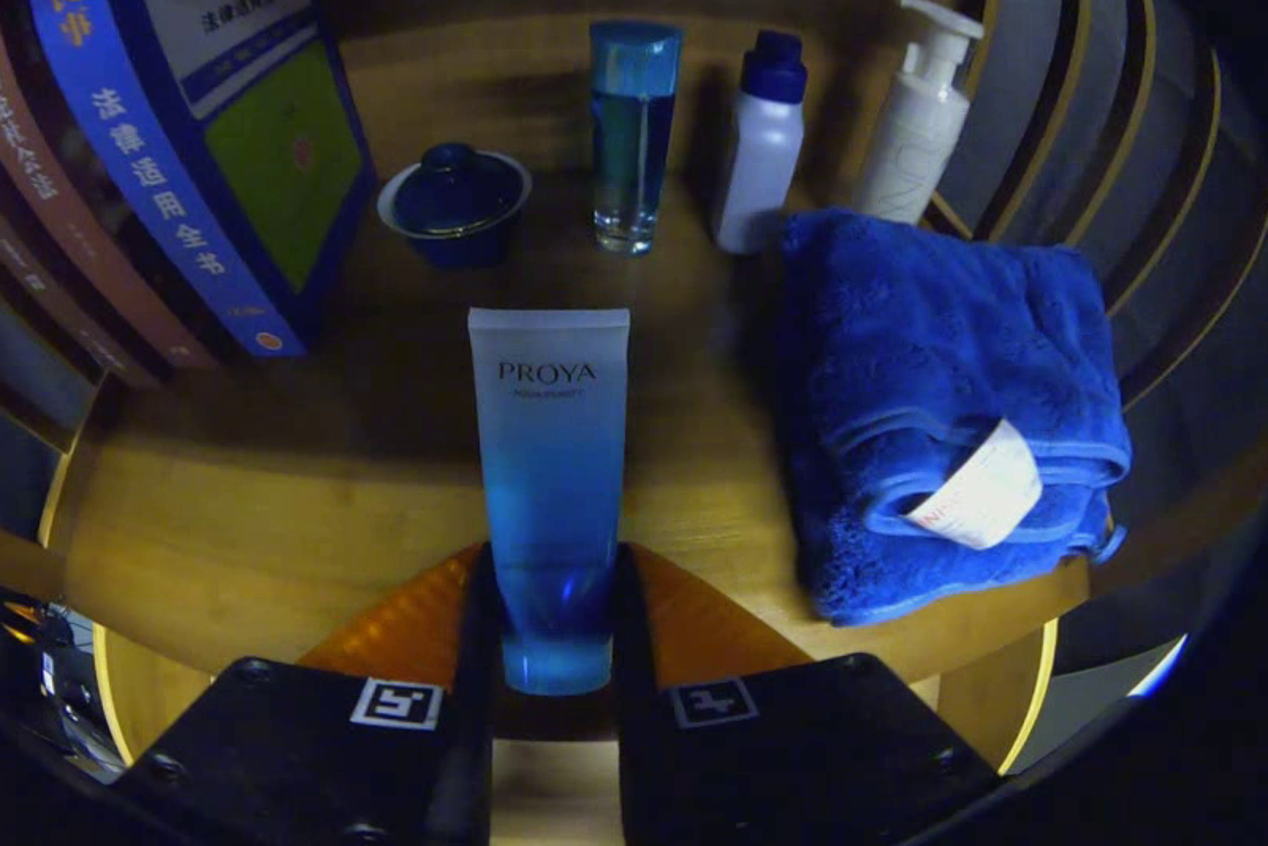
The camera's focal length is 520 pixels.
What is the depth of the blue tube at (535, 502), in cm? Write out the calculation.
True size ≈ 2.8 cm
Opposite edges: (486, 502), (619, 502)
Apparent size = 619 − 486 = 133 px
Depth = focal length × true size / apparent size = 520 × 2.8 / 133 = 10.9 cm
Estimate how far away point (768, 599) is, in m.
0.15
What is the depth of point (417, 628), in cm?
8.7
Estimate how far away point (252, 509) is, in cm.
17.7
